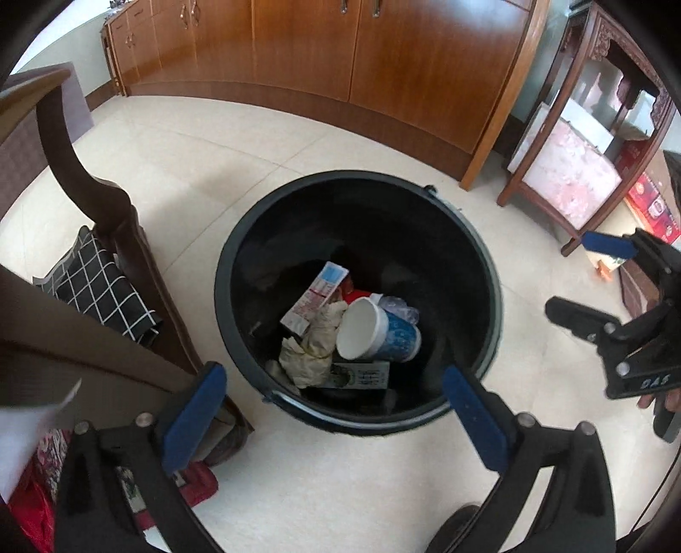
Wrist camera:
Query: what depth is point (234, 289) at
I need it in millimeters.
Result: 195 mm
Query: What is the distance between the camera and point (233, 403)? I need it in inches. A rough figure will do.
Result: 11 in
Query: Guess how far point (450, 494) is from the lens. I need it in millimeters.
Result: 306 mm
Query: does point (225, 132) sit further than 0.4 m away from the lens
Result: yes
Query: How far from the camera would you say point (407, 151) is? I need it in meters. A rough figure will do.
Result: 0.66 m
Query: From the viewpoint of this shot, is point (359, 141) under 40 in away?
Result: yes
